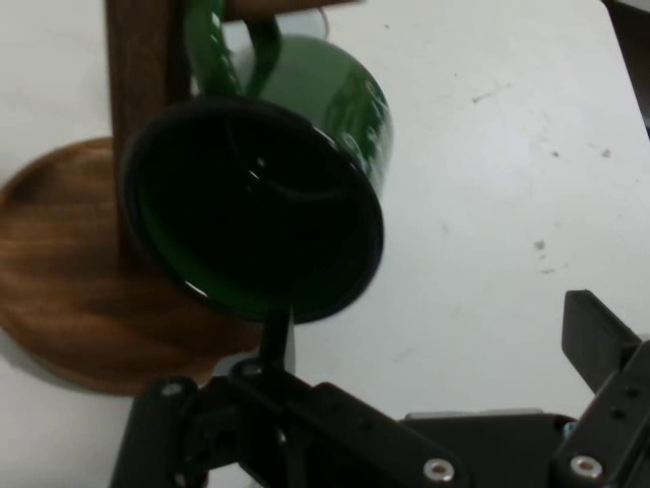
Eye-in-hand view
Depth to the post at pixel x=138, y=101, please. 9 inches.
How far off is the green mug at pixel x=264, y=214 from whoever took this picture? 11 inches.
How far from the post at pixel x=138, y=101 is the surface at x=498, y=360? 8 inches.
